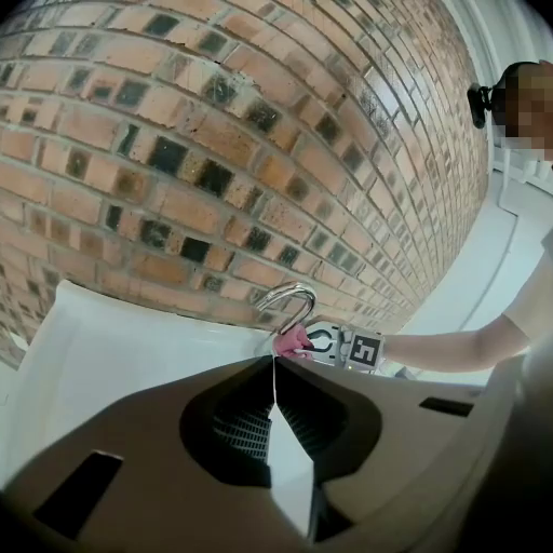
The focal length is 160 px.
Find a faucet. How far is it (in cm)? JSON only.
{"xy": [304, 291], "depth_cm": 30.4}
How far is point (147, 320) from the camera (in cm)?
28.6
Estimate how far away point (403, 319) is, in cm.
105.7
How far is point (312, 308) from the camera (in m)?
0.35
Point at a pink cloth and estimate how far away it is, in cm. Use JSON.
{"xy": [296, 338], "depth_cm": 34.9}
